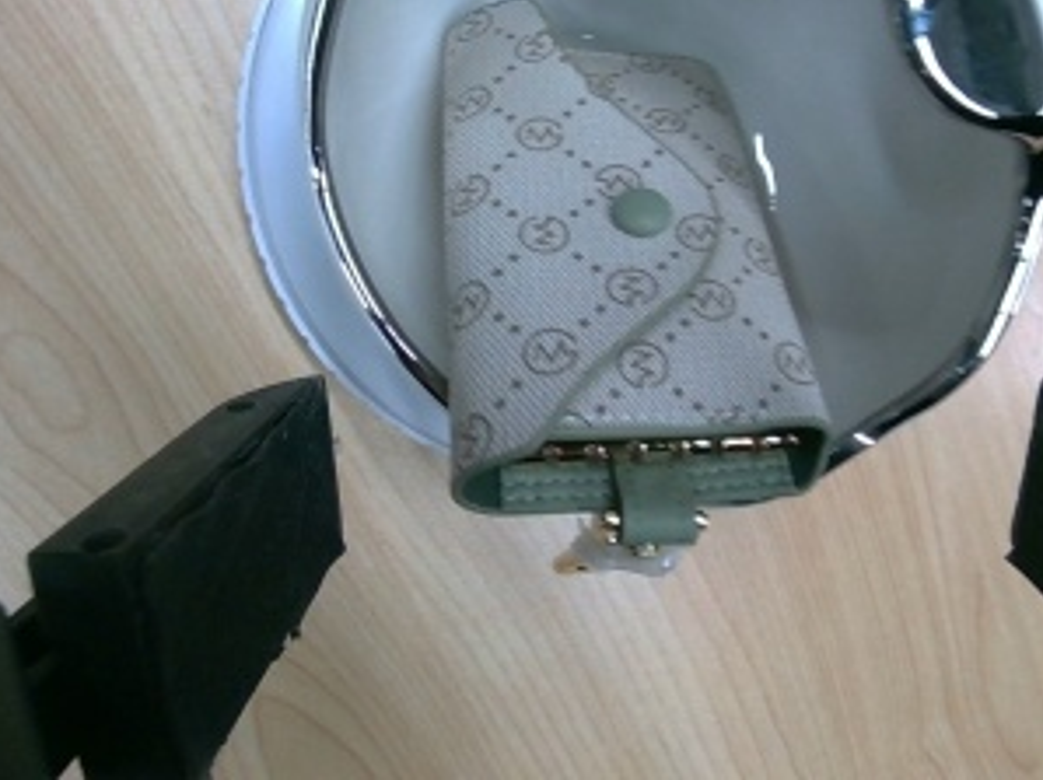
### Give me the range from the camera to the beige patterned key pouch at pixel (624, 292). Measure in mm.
124 millimetres

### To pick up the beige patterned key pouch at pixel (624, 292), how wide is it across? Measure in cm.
5.9 centimetres

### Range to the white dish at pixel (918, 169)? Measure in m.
0.148 metres

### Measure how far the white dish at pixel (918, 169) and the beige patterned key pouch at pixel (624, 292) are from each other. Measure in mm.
68 millimetres

